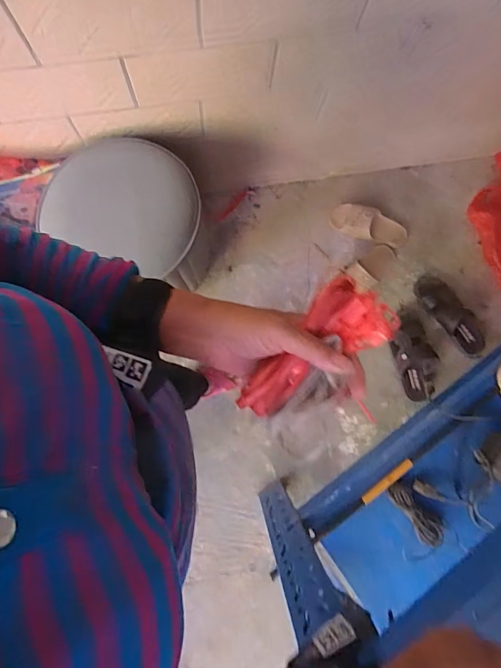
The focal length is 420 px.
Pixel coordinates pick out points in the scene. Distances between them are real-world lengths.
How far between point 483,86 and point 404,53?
12.19 inches

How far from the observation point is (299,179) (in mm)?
1304

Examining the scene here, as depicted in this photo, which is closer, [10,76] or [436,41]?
[10,76]

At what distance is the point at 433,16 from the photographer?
713 mm

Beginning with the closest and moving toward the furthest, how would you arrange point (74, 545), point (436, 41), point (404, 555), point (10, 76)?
1. point (74, 545)
2. point (10, 76)
3. point (436, 41)
4. point (404, 555)

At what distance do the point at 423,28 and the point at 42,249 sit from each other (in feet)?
2.70

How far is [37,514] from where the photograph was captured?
0.622ft

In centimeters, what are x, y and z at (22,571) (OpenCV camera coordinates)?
(-9.1, 9.2, 17.6)

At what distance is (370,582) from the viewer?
91.5 centimetres

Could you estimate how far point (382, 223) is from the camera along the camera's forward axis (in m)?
1.29

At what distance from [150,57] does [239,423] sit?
96.0 cm

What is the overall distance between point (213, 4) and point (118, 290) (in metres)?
0.58

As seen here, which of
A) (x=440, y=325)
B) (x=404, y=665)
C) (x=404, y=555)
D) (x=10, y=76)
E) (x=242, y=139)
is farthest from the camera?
(x=440, y=325)

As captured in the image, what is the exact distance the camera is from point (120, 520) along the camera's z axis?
0.758ft

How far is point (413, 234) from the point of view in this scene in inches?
53.55

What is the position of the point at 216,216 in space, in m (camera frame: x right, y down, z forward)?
(-0.115, -0.394, 1.316)

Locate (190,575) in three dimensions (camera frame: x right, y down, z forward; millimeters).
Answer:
(-168, 643, 1230)

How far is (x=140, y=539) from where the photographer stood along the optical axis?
239mm

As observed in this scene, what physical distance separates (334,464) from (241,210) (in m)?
0.82

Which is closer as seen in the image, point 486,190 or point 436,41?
point 436,41

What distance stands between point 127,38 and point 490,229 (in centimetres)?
121.2

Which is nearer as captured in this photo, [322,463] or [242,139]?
[242,139]

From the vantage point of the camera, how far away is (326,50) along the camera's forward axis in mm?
741
